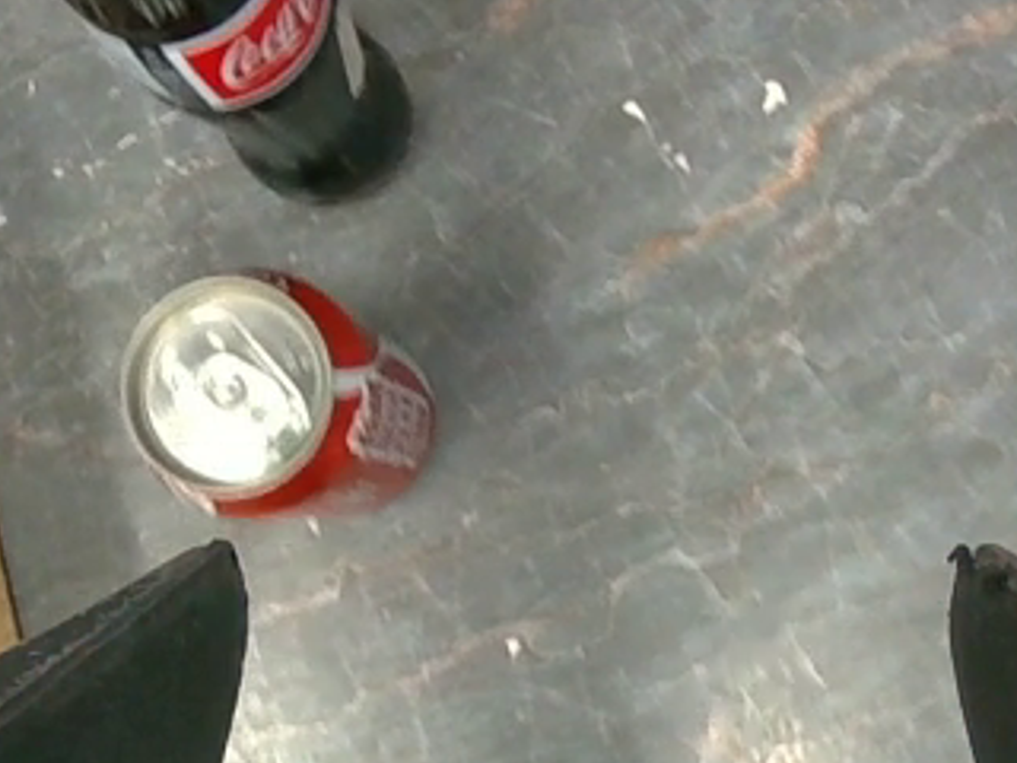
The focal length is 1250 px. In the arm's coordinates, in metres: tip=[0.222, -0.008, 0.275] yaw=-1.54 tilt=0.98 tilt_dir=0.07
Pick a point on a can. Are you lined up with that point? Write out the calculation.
Can: at (271, 408)
Spot straight below the gripper: (647, 566)
Gap right in the picture ≈ -0.090 m
Gap up in the picture ≈ 0.040 m
Picture right, in the arm's axes = (cos(yaw), sin(yaw)) = (cos(-1.54), sin(-1.54)) = (0.031, -1.000)
Picture up, in the arm's axes = (-sin(yaw), cos(yaw)) = (1.000, 0.031)
Move = gap right × picture right + gap up × picture up = -0.090 × (0.031, -1.000) + 0.040 × (1.000, 0.031) = (0.037, 0.091) m
New position = tip + move = (0.222, -0.008) + (0.037, 0.091) = (0.259, 0.083) m
Length of the move = √(0.037² + 0.091²) = 0.098 m
Lined up (within 0.02 m)? 0.098 ≥ 0.02, so no
